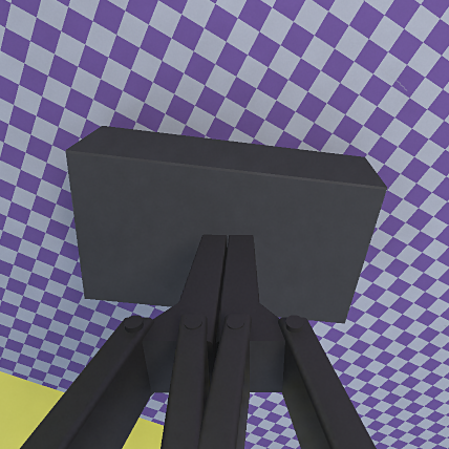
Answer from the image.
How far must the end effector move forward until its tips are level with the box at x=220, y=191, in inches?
For the fingertips to be even with the box at x=220, y=191, the arm must advance 0.7 inches.
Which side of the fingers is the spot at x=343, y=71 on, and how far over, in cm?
The sideways correction needed to align the end effector with the spot at x=343, y=71 is 5.1 centimetres right.
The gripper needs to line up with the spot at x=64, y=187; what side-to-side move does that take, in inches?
Laterally, the spot at x=64, y=187 lies away from the gripper tips by 3.5 inches left.
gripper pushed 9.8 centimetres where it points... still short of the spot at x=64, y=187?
No
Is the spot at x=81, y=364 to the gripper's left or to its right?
Relative to the gripper, the spot at x=81, y=364 is on the left.
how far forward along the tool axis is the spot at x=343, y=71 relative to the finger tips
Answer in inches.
The axial distance from the jaws to the spot at x=343, y=71 is 2.2 inches.
